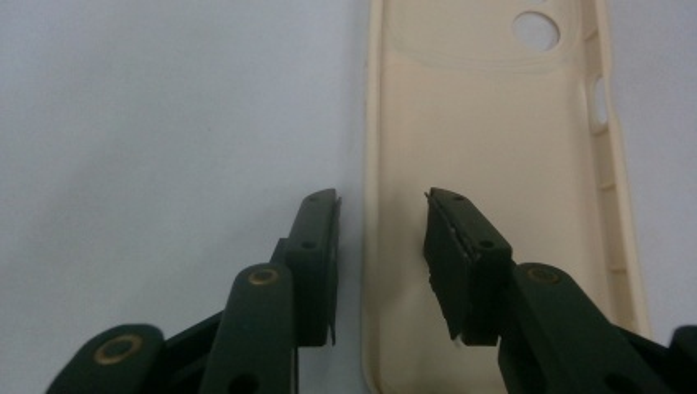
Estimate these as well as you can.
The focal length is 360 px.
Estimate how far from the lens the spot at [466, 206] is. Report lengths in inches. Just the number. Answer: 3.3
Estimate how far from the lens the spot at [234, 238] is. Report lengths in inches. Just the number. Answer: 4.4
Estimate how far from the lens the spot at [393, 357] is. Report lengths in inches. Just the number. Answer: 3.7
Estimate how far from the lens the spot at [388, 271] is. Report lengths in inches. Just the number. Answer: 3.9
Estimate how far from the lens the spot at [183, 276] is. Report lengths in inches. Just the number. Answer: 4.2
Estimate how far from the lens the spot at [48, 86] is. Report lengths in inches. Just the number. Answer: 4.5
